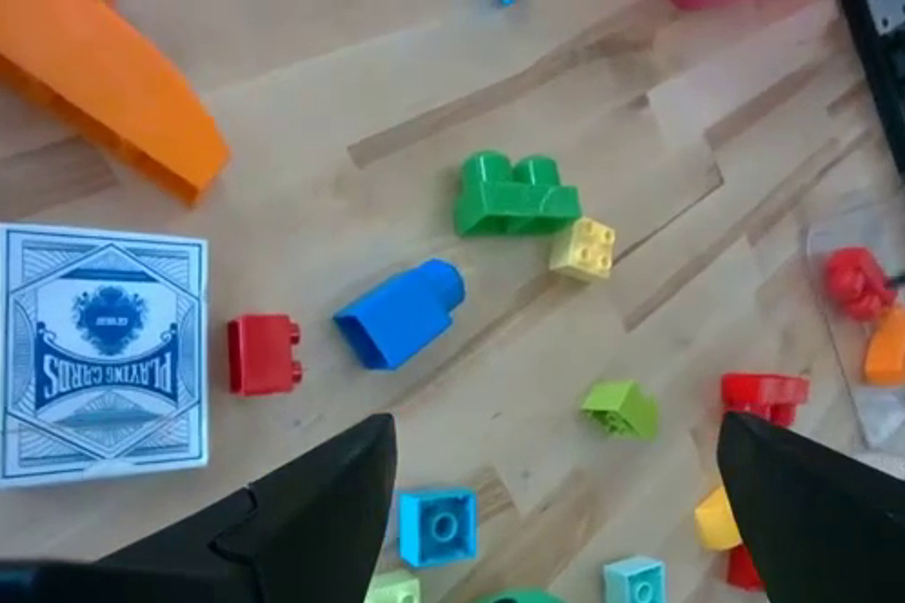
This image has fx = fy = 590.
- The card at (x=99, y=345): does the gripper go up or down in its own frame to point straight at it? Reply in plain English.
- In the end effector's frame, pointing straight at the card at (x=99, y=345) requires the gripper to move down.
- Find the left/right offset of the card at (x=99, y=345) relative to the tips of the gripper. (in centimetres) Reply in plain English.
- The arm's lateral step to align the jaws with the card at (x=99, y=345) is 16.1 centimetres to the left.
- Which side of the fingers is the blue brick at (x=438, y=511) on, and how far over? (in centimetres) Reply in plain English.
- The arm's lateral step to align the jaws with the blue brick at (x=438, y=511) is 4.5 centimetres to the left.
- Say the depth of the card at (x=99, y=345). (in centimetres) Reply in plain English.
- Measured from the camera, the card at (x=99, y=345) is 21.3 centimetres away.
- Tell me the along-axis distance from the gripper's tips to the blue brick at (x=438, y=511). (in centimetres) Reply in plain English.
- Looking down the gripper's axis, the fingertips are behind the blue brick at (x=438, y=511) by 14.0 centimetres.
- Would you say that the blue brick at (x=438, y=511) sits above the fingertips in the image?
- No.
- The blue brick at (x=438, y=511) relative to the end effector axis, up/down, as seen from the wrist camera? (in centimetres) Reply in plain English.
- Measured in the wrist cam image, the blue brick at (x=438, y=511)'s vertical distance from the end effector's aim line is 12.2 centimetres down.
